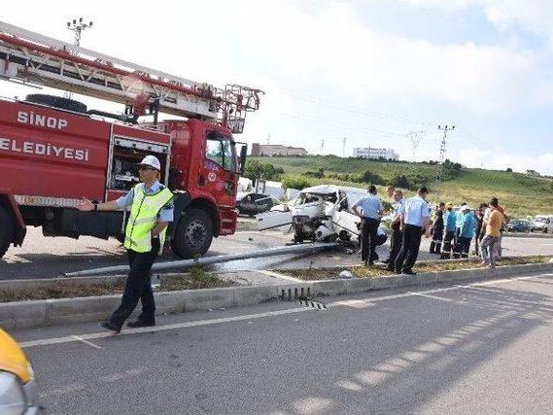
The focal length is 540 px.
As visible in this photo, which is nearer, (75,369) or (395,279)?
(75,369)

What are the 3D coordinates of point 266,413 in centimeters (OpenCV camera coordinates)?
(-7, 143, 376)

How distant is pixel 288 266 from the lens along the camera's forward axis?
11092mm

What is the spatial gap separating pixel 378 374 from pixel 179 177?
6440 millimetres

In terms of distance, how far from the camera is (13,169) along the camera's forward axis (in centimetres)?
774

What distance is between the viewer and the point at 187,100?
11.3 meters

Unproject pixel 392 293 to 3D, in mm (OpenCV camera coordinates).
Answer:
(1961, 1450, 9173)

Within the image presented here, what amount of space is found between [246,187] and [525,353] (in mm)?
29510

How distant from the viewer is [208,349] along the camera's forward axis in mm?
5059

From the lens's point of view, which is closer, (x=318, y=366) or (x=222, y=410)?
(x=222, y=410)

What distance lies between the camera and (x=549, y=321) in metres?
7.92

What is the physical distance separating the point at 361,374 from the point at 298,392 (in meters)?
0.78

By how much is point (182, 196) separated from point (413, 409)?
6537 millimetres

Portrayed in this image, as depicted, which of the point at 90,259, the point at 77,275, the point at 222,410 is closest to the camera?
the point at 222,410

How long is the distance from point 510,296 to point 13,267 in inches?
332

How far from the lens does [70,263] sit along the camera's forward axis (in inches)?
348

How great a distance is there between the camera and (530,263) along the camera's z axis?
15.0 m

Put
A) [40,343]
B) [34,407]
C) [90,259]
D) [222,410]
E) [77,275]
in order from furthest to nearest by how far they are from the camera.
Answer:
[90,259], [77,275], [40,343], [222,410], [34,407]

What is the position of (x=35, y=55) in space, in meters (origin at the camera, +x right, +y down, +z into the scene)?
(-3.90, -2.45, 8.82)

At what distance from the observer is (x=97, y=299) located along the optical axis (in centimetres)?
565

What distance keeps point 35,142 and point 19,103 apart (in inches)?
22.8

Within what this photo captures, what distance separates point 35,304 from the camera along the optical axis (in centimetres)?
516
